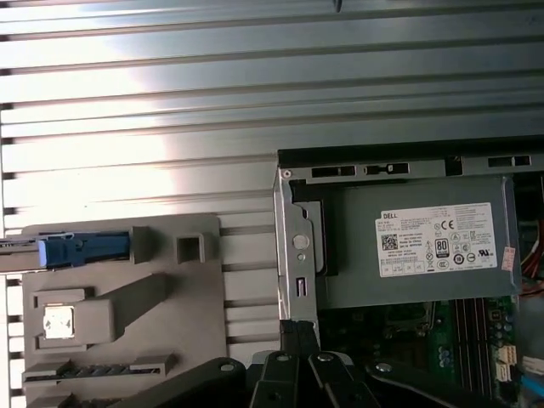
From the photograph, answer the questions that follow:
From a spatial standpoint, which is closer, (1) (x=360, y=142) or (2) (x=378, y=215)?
(2) (x=378, y=215)

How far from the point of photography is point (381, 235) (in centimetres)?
21.6

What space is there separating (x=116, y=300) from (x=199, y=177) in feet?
0.576

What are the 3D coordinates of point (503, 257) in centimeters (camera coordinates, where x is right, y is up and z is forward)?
(15.1, -3.2, 21.6)

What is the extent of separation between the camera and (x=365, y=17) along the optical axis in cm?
38.7

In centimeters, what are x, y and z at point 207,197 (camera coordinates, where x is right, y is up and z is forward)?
(-7.2, 1.2, 37.6)

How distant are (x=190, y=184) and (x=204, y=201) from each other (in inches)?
1.00

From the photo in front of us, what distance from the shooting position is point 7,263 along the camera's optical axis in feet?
0.712

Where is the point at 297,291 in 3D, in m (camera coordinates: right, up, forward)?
(0.015, -0.049, 0.199)

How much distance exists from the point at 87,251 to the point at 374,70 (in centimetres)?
34.7

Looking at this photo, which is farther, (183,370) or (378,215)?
(183,370)

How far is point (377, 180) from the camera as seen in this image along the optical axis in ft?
0.686

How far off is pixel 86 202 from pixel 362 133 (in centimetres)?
32.2

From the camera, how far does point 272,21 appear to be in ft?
1.266

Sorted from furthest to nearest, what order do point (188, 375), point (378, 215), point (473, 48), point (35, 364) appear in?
point (473, 48) → point (35, 364) → point (378, 215) → point (188, 375)

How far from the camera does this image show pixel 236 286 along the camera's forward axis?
37.2cm

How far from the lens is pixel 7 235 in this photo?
1.224 feet

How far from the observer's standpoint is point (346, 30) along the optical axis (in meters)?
0.386

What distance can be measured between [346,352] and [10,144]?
438 millimetres

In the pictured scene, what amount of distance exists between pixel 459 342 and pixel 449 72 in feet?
0.983

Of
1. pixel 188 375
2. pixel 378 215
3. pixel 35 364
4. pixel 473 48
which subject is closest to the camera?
pixel 188 375

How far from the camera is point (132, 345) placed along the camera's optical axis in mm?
361

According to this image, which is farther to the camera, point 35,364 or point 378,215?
point 35,364
